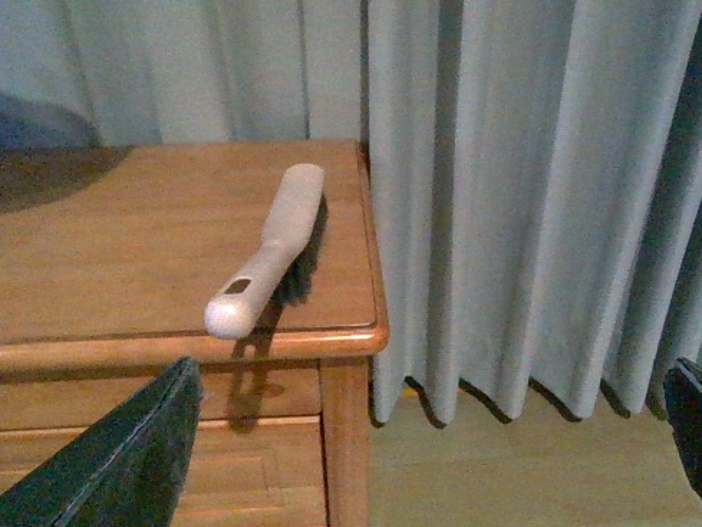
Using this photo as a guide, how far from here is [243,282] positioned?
0.326 metres

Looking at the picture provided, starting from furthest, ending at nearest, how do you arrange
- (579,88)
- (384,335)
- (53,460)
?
(579,88) > (384,335) > (53,460)

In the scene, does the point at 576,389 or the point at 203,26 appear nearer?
the point at 203,26

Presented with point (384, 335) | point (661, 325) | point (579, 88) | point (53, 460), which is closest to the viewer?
point (53, 460)

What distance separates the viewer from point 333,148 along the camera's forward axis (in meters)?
0.725

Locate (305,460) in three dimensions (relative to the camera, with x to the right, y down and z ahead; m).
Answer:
(-0.040, 0.172, 0.505)

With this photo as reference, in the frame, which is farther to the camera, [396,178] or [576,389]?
[576,389]

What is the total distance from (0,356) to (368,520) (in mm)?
354

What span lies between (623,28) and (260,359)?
0.599m

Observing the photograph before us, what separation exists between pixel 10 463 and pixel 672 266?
865 mm

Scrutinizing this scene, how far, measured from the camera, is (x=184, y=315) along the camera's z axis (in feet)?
1.464

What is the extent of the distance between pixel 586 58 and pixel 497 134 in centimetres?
14.5

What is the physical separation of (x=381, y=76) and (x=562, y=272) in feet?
1.399

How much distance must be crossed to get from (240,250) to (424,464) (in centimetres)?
58.2

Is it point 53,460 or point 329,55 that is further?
point 329,55

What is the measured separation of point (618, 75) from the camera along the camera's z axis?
0.716 meters

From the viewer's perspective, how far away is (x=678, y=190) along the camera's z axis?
78.0cm

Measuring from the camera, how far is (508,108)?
0.743 meters

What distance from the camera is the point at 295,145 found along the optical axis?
0.739m

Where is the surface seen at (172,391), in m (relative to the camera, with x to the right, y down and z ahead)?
(-0.027, 0.020, 0.090)

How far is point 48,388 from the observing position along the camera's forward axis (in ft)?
1.488

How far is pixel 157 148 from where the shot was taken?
0.748m

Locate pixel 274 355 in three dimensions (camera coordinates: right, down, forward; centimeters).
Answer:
(-5.6, 6.8, 42.6)
